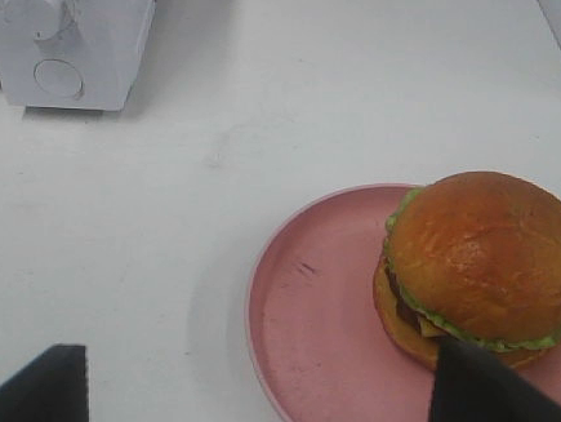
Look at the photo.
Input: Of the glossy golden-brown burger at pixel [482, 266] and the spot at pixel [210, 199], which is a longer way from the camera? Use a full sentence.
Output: Of the glossy golden-brown burger at pixel [482, 266] and the spot at pixel [210, 199], the camera is farther from the spot at pixel [210, 199].
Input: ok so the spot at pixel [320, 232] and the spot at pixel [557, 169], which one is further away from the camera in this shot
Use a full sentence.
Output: Seen from the camera, of the spot at pixel [320, 232] and the spot at pixel [557, 169] the further one is the spot at pixel [557, 169].
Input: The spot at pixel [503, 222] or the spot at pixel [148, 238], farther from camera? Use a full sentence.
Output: Between the spot at pixel [148, 238] and the spot at pixel [503, 222], the one that lies farther from the camera is the spot at pixel [148, 238].
